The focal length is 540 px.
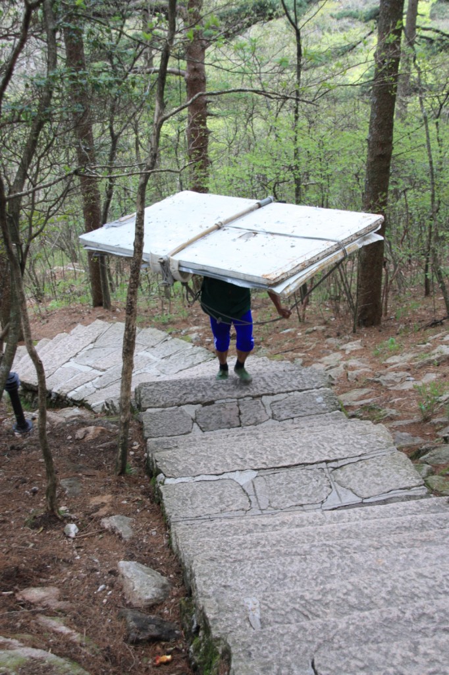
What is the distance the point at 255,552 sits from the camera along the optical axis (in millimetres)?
2533

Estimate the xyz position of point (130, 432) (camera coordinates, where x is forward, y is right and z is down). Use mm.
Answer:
(4781, -835, 841)

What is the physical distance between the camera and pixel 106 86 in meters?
5.49

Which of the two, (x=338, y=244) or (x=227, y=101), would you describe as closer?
(x=338, y=244)

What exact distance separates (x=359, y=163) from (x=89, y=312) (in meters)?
5.44

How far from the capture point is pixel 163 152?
508 inches

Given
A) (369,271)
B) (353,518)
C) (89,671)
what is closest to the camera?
(89,671)

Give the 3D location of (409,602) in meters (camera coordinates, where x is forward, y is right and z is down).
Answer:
(2.04, 0.70, 1.00)

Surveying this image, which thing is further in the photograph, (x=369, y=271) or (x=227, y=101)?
(x=227, y=101)

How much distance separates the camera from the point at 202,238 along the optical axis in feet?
15.0

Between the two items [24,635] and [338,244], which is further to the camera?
[338,244]

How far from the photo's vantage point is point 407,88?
38.1 feet

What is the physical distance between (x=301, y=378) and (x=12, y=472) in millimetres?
2843

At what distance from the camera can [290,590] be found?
212 cm

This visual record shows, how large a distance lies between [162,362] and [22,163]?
411 centimetres

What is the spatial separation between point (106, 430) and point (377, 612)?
337 centimetres

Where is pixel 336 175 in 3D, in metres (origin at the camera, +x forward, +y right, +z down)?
(8.14, 1.70, -2.45)

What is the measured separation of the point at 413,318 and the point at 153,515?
227 inches

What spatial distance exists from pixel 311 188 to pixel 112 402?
520 cm

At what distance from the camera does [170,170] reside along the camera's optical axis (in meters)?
3.41

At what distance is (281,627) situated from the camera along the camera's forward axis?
188 cm

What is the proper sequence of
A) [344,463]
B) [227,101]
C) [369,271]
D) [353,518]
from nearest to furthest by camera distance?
[353,518] < [344,463] < [369,271] < [227,101]

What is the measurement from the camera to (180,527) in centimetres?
309
